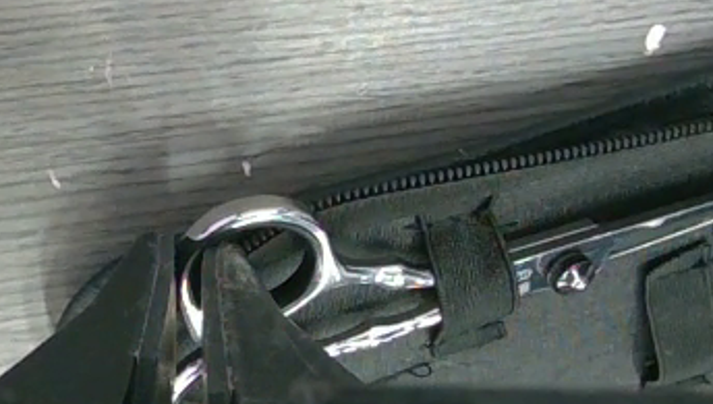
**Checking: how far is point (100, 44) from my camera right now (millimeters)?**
141 mm

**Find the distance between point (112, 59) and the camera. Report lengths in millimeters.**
143 mm

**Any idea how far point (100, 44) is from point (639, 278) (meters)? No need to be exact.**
0.12 m

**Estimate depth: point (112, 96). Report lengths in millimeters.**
147 mm

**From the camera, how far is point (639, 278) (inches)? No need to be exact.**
8 in

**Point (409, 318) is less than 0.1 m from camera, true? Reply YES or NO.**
NO

